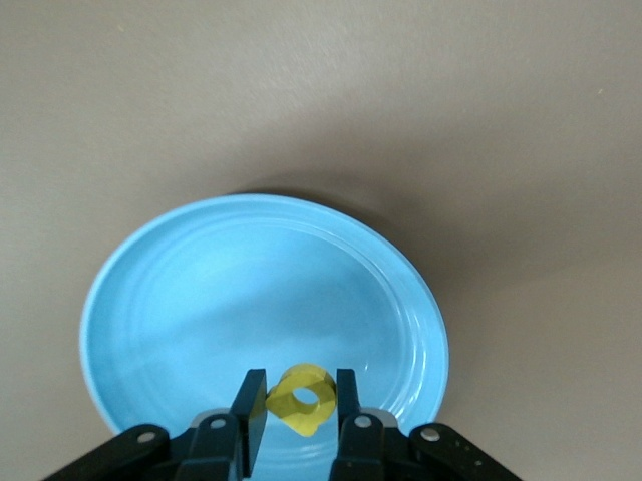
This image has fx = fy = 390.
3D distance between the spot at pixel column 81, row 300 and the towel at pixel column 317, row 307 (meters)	no towel visible
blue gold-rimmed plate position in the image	not in this picture
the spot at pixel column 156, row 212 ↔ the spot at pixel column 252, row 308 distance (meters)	0.073
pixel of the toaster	not found
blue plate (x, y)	column 182, row 302
